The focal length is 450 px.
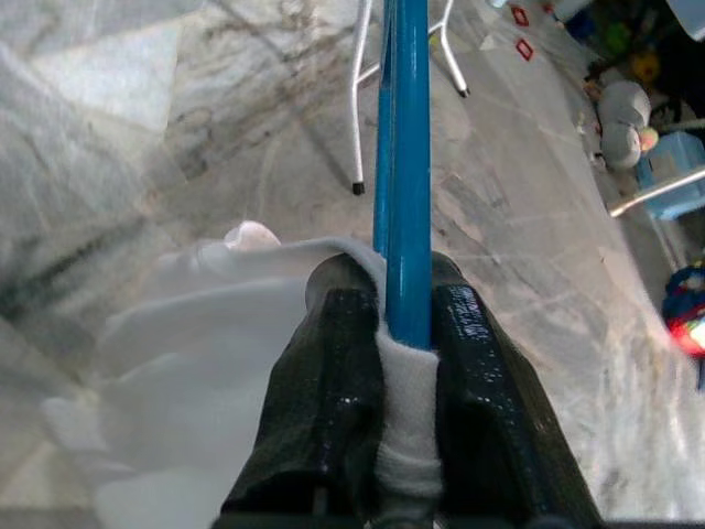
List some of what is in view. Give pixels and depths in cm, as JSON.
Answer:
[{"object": "blue bar", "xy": [404, 165], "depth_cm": 7.6}]

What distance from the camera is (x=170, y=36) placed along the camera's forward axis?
0.934 m

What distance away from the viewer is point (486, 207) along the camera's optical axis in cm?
127.2

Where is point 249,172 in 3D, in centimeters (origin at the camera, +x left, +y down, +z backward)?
(21.0, -17.9, -94.1)

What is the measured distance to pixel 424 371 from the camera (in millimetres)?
64

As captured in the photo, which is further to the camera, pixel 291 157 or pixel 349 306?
pixel 291 157

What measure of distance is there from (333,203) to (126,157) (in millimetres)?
423

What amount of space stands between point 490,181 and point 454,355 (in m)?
1.330

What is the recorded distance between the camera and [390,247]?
2.82 inches

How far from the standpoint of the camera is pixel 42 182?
758 mm

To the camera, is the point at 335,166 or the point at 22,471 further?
the point at 335,166

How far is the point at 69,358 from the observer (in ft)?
2.327

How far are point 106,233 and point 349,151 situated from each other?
0.558 meters

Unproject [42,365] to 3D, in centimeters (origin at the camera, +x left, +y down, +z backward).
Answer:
(47.1, 16.3, -69.1)

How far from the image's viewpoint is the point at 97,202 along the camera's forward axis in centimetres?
79.0

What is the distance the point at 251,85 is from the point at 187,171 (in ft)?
0.863

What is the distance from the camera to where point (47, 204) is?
75.3cm

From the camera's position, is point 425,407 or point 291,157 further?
point 291,157
